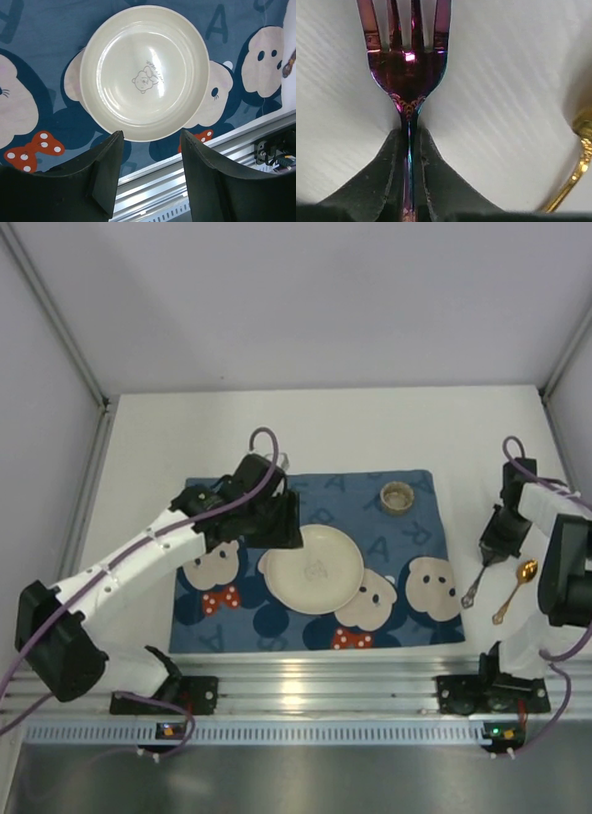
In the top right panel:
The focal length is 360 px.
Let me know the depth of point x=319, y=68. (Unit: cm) about 12.2 centimetres
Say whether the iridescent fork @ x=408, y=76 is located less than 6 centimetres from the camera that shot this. no
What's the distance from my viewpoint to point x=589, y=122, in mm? about 137 millimetres
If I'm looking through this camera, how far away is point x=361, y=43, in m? about 0.116 metres
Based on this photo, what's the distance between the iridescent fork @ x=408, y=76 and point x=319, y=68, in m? about 0.032 metres
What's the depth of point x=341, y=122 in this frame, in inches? about 5.6 inches
